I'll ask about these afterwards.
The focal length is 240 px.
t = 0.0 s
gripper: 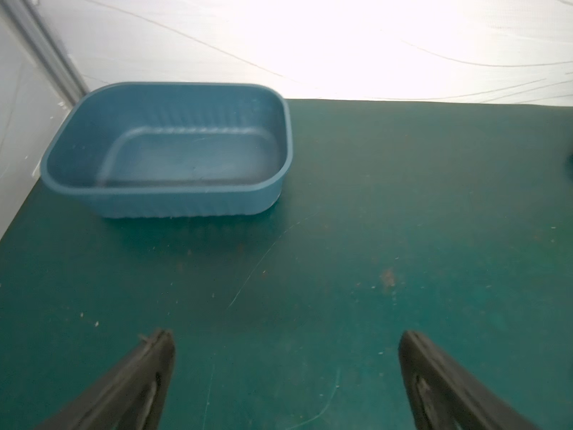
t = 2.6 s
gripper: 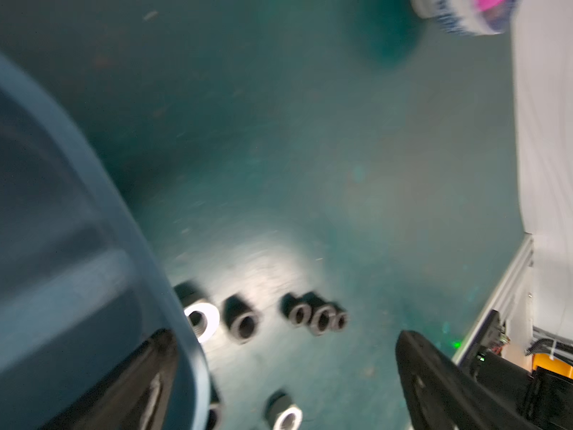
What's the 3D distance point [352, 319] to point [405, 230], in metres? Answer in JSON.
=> {"result_m": 0.104}
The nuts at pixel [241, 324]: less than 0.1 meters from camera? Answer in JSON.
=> {"result": false}
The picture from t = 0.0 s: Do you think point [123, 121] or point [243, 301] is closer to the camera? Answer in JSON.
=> {"result": "point [243, 301]"}
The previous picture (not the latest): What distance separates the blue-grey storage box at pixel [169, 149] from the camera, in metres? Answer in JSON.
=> {"result_m": 0.325}
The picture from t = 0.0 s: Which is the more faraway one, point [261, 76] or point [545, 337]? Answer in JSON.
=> {"result": "point [261, 76]"}
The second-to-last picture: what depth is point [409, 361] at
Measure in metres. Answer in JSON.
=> {"result_m": 0.091}
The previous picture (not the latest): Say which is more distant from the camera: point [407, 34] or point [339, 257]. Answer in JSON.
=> {"result": "point [407, 34]"}
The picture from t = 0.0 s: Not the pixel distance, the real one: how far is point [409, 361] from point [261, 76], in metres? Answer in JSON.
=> {"result_m": 0.391}
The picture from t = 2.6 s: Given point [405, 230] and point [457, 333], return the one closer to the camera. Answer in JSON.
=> {"result": "point [405, 230]"}
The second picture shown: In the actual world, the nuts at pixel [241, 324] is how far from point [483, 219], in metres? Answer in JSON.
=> {"result_m": 0.391}
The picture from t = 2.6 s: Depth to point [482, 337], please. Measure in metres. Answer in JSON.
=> {"result_m": 0.407}
